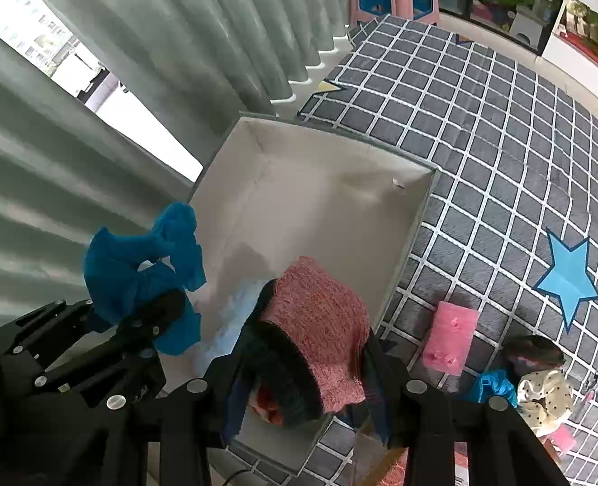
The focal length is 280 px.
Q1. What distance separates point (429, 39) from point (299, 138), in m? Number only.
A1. 0.340

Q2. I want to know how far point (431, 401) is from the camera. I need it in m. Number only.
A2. 0.061

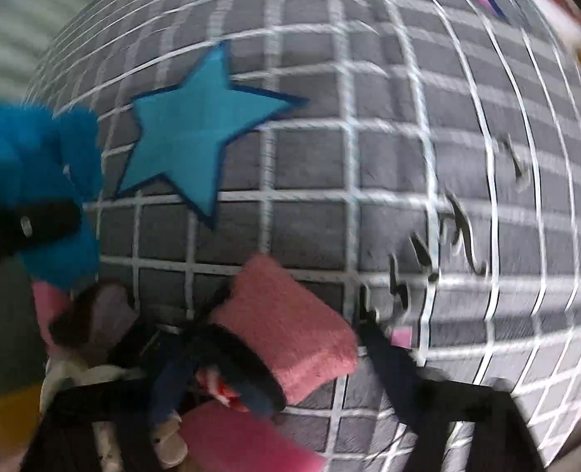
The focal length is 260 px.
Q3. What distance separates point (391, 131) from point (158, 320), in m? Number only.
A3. 0.167

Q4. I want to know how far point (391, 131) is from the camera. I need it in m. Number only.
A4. 0.113

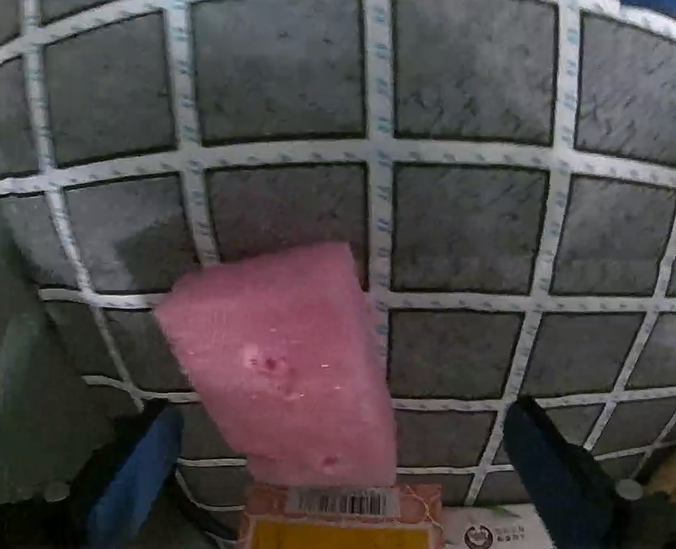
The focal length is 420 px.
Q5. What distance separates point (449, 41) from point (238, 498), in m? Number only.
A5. 0.181

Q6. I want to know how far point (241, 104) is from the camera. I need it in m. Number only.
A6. 0.082

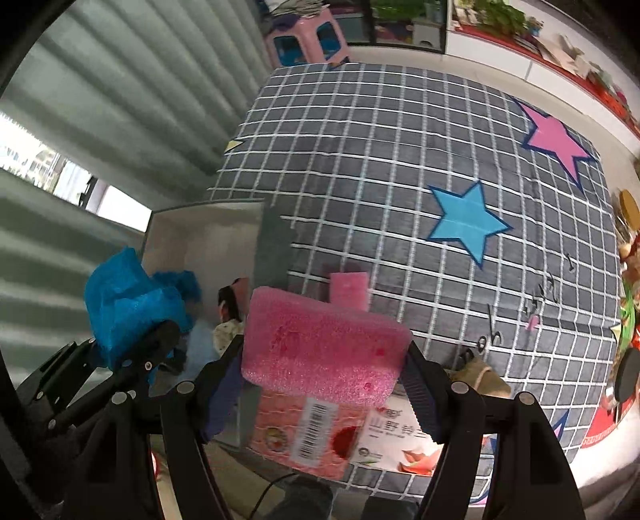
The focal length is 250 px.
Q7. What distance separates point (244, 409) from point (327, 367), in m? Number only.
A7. 0.180

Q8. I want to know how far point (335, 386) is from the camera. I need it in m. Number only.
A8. 0.096

